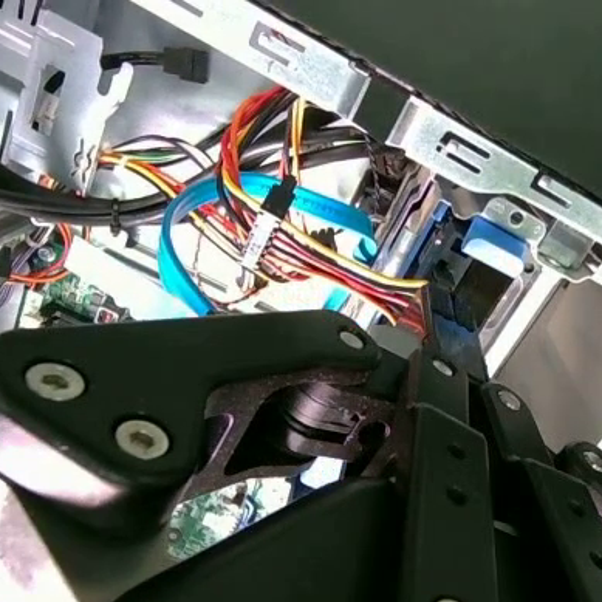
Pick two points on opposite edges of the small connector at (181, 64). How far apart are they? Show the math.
Actual size ≈ 2.1 cm
Edges: (162, 63), (210, 66)
Size in pixels = √((210 - 162)² + (66 - 63)²) = 48 px
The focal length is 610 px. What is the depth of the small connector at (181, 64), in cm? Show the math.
Depth = focal length × actual size / size in pixels = 610 × 2.1 / 48 = 26.7 cm
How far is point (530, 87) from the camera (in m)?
0.132
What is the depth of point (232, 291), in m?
0.319
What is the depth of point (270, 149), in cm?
23.4
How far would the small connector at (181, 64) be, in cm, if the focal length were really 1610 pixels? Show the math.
Depth = focal length × actual size / size in pixels = 1610 × 2.1 / 48 = 70.4 cm
